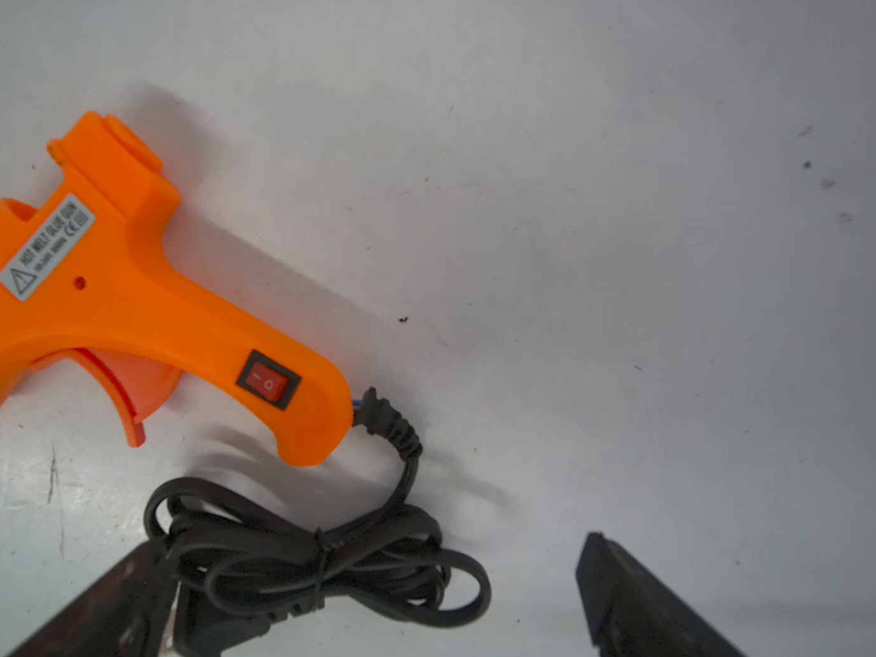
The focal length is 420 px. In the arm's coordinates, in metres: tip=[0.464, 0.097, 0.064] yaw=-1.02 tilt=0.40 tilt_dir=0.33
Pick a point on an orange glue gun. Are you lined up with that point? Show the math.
Orange glue gun: pixel (86, 308)
Going straight down, the gripper lands at: (371, 474)
Error right in the image ≈ -0.075 m
Error up in the image ≈ 0.051 m
Image right, in the arm's axes = (cos(yaw), sin(yaw)) = (cos(-1.02), sin(-1.02)) = (0.523, -0.852)
Image up, in the arm's axes = (-sin(yaw), cos(yaw)) = (0.852, 0.523)
Move = error right * image right + error up * image up = -0.075 * (0.523, -0.852) + 0.051 * (0.852, 0.523) = (0.004, 0.091) m
Goal = tip + move = (0.464, 0.097) + (0.004, 0.091) = (0.468, 0.188) m
Length of the move = sqrt(0.004^2 + 0.091^2) = 0.091 m
Lined up (within 0.02 m)? 0.091 >= 0.02, so no
